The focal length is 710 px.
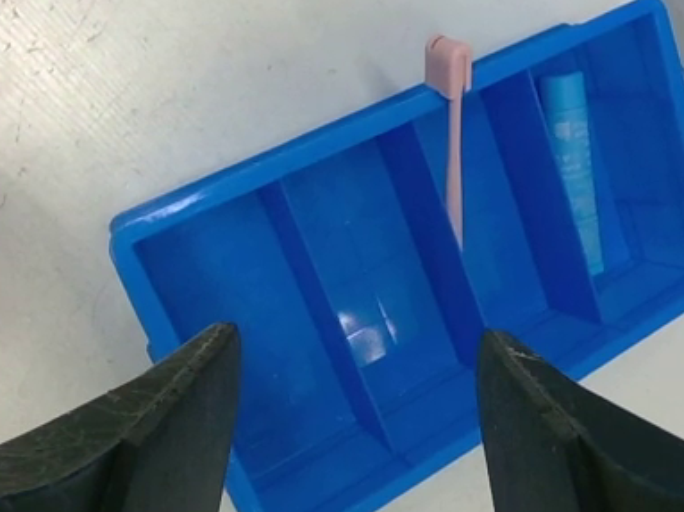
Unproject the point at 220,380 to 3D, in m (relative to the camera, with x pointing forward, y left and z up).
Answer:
(0.128, 0.022, -0.023)

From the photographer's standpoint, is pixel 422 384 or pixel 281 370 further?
pixel 422 384

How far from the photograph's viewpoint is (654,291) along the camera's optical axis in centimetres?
47.0

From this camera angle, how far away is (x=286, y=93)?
16.62 inches

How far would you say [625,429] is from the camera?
8.7 cm

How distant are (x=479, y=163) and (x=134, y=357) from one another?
0.825ft

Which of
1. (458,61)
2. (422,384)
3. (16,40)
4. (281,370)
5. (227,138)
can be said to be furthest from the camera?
(422,384)

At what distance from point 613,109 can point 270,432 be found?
1.026ft

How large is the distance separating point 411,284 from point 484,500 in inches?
7.10

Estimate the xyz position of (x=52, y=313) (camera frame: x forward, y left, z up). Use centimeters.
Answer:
(39.3, 15.9, -3.1)

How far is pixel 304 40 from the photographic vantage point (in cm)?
42.1

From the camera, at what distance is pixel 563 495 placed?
0.272ft

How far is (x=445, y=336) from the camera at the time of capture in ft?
1.576

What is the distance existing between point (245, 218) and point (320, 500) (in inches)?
6.61

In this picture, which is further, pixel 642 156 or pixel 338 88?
pixel 642 156

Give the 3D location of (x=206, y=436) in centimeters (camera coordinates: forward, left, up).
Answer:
(11.7, 2.2, -3.0)

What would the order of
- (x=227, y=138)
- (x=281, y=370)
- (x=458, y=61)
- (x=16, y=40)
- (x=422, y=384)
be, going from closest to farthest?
(x=458, y=61) < (x=16, y=40) < (x=227, y=138) < (x=281, y=370) < (x=422, y=384)

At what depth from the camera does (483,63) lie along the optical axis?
37.6 centimetres

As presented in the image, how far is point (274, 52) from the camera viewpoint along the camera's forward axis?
415mm

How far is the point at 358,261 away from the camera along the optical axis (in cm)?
44.9

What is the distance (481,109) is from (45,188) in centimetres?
27.1

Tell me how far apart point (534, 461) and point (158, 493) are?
0.166ft
